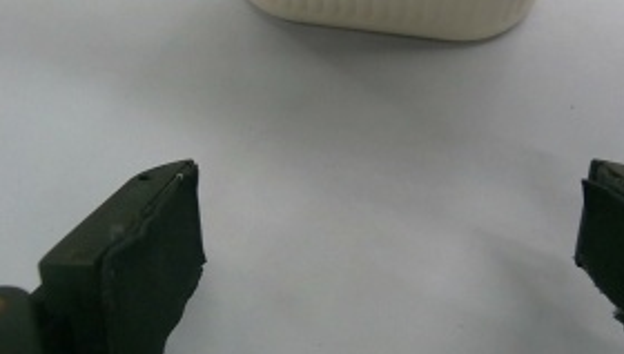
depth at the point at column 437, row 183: 5.0 in
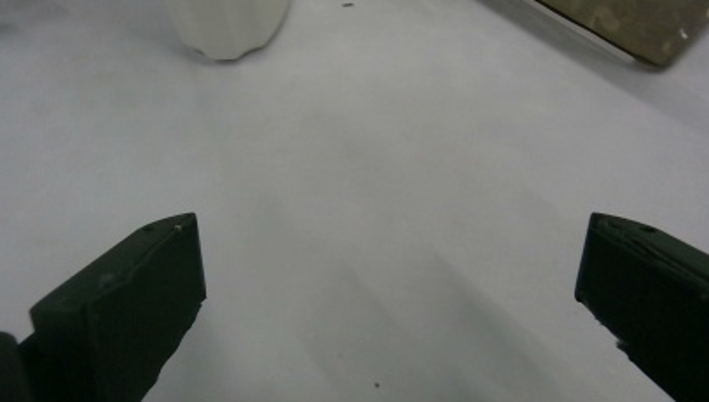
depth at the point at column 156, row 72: 7.0 in
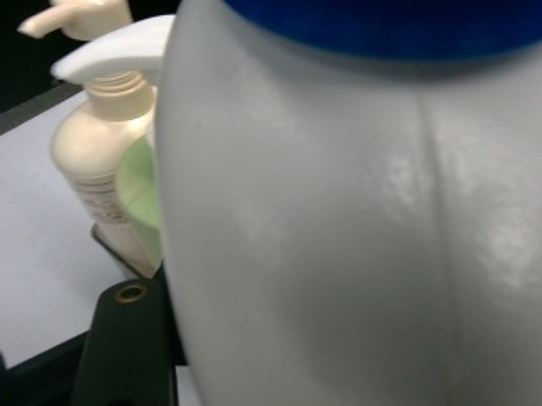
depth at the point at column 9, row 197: 16.4 in
